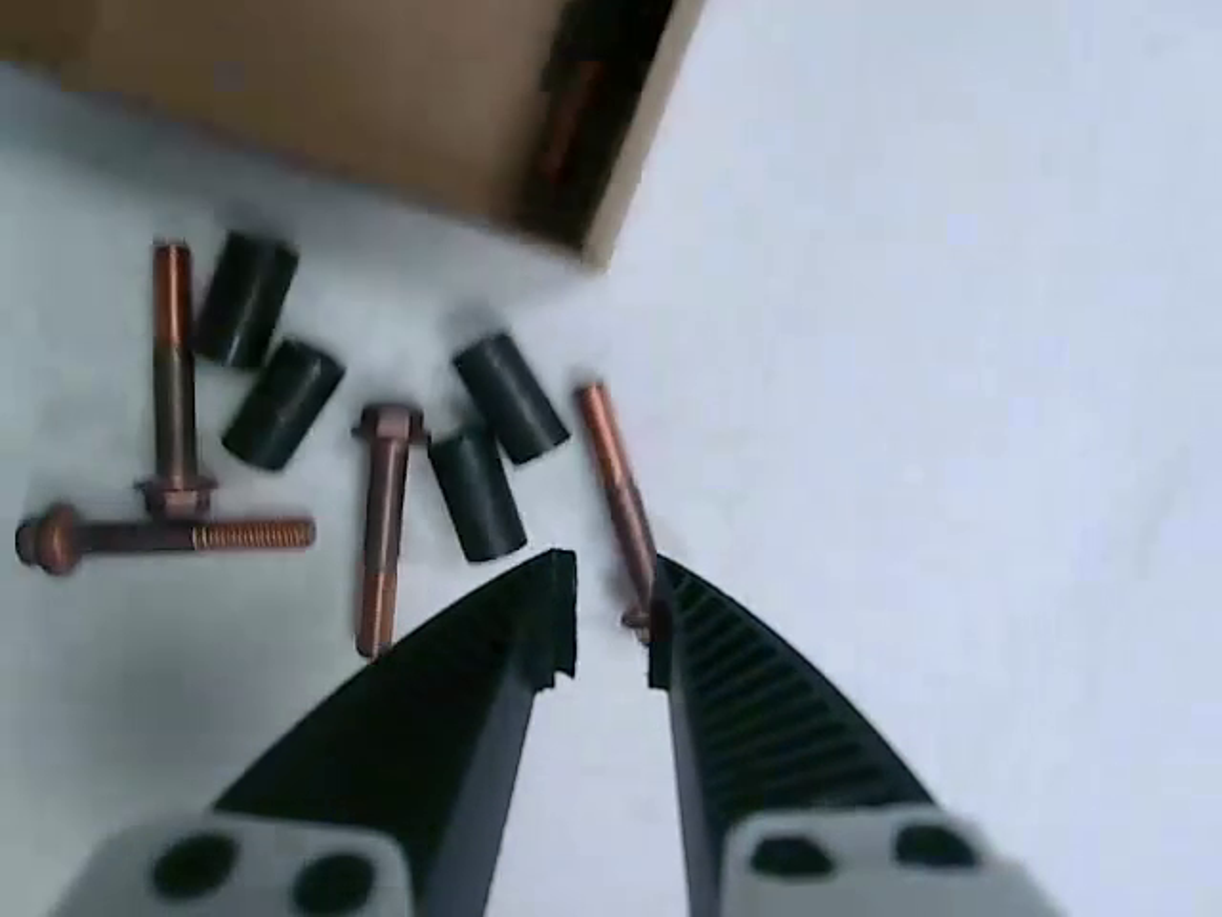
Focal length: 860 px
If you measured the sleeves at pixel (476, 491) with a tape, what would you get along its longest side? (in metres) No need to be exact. 0.03 metres
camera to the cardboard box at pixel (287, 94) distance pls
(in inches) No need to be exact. 9 inches
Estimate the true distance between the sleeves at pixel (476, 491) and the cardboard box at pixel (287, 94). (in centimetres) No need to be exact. 11 centimetres
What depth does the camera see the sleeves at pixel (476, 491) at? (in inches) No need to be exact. 9 inches
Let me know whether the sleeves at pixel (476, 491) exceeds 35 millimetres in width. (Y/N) N
